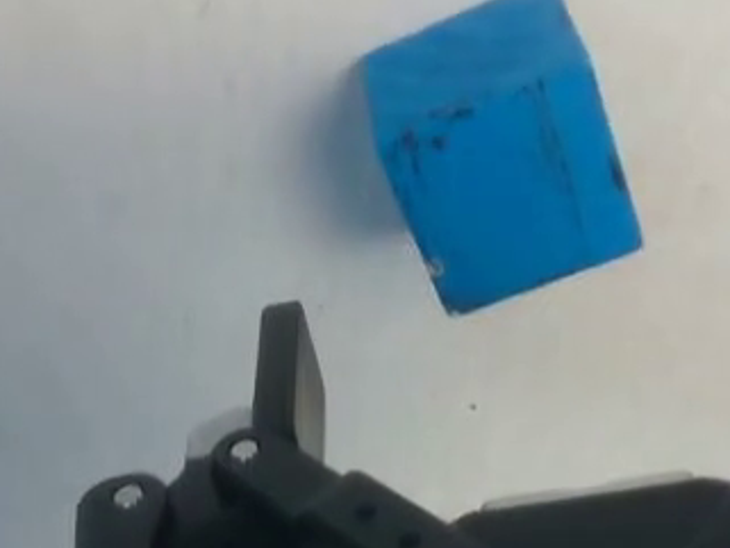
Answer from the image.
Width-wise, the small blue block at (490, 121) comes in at 47 millimeters.
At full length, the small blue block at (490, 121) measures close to 67 millimeters.
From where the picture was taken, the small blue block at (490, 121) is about 295 millimeters away.
